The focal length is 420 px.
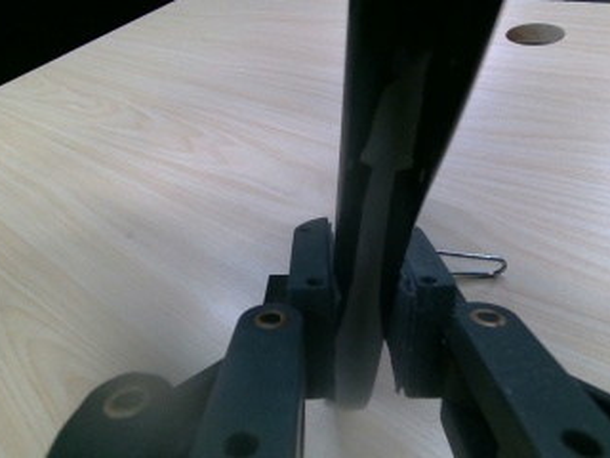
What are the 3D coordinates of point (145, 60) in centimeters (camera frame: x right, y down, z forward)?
(-19.1, -20.3, 50.2)

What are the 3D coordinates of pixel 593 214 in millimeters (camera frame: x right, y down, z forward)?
(158, -8, 220)

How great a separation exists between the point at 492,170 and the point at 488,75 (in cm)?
12.4

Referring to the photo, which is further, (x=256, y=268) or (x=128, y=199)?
(x=128, y=199)

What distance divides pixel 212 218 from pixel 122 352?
0.322ft

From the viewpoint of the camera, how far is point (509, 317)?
71 millimetres

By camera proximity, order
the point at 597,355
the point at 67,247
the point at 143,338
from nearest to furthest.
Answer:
1. the point at 597,355
2. the point at 143,338
3. the point at 67,247

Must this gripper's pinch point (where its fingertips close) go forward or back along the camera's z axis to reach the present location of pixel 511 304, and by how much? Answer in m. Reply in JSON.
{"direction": "forward", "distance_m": 0.081}

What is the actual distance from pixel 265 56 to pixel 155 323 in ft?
1.063

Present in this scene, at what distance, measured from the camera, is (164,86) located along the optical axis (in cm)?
43.6

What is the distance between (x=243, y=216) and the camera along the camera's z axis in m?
0.272

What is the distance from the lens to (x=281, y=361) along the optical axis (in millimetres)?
61

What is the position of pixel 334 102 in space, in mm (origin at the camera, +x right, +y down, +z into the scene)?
(25, -108, 353)

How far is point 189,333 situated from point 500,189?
7.71 inches

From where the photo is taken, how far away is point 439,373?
0.259 ft

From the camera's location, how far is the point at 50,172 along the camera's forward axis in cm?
35.7

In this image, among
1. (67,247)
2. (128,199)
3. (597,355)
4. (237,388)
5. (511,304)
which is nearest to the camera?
(237,388)

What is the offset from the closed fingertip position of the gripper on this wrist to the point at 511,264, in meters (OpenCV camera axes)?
(0.094, 0.012, 0.097)

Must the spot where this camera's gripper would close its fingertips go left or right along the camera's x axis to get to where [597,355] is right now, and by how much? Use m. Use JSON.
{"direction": "right", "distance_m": 0.111}

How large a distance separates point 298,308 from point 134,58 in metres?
0.531

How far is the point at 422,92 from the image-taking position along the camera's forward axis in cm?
5.1

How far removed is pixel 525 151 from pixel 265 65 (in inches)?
10.74

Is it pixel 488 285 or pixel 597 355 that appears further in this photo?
pixel 488 285

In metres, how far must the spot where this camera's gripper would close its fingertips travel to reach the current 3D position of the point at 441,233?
0.136

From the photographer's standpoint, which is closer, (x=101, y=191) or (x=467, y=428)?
(x=467, y=428)

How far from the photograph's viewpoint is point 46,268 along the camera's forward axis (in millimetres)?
273

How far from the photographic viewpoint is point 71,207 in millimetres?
316
